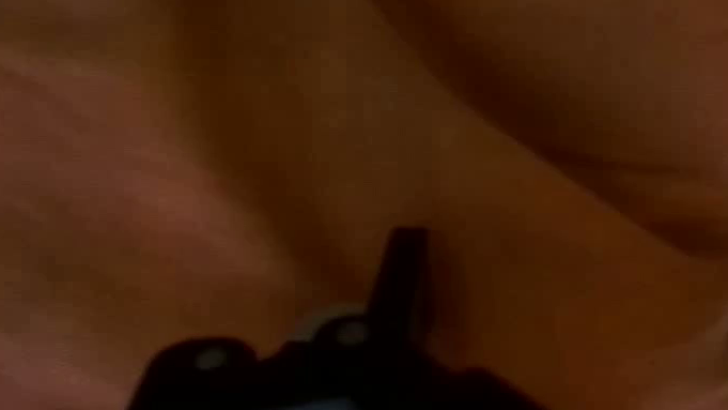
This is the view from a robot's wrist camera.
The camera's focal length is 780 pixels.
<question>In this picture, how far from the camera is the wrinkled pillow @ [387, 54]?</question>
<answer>16.9 cm</answer>
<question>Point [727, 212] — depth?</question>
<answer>15.1 cm</answer>
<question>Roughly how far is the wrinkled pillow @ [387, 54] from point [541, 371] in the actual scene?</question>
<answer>7.4 cm</answer>
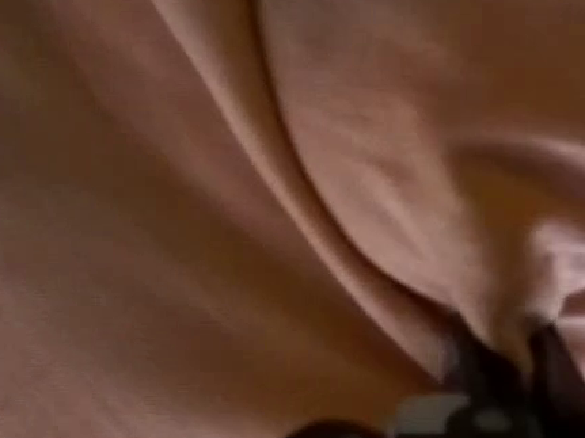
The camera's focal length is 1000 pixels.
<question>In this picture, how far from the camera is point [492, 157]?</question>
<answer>15.6 cm</answer>
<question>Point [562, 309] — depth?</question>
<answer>16.7 cm</answer>
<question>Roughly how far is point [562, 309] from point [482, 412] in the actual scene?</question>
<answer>4.5 cm</answer>
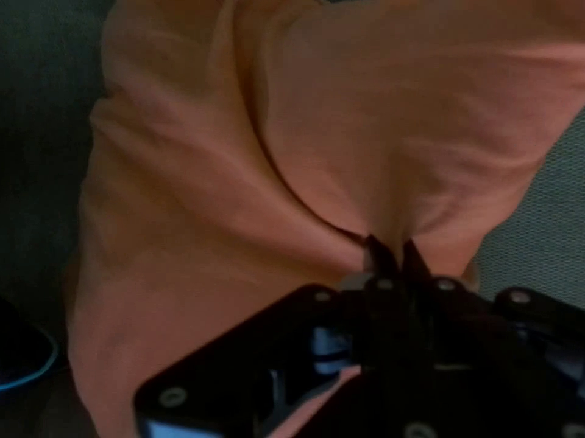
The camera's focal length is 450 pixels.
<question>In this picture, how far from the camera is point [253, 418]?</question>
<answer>8.9 cm</answer>
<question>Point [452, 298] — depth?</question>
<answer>12.1 cm</answer>
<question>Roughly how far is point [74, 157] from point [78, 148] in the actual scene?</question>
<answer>1.1 cm</answer>
